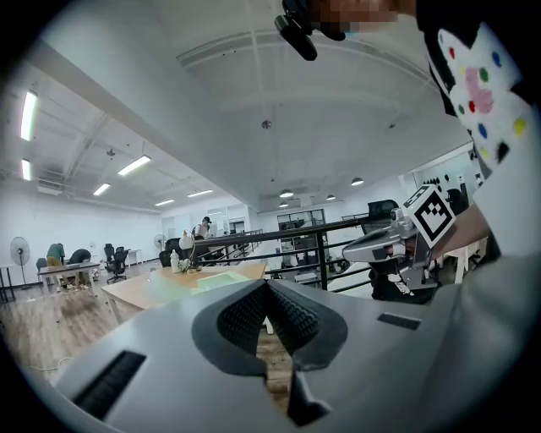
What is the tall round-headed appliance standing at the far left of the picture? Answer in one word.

Fan

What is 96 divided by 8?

It is 12.

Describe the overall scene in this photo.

This is a wide, fisheye view of a bright indoor workspace with white walls, a wood-look floor and lights on the ceiling. Gripper jaws fill the bottom of the view, with a light wooden table and a dark railing beyond them. Desks and office chairs are in the background, and part of a person shows at the upper right.

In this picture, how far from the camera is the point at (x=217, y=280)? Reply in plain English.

The distance from the camera to the point at (x=217, y=280) is 29.1 inches.

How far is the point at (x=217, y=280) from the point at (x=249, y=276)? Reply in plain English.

The actual distance between the point at (x=217, y=280) and the point at (x=249, y=276) is close to 8.6 inches.

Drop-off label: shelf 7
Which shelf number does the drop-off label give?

Shelf 7

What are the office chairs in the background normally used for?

They are used for sitting on, usually while working at a desk.

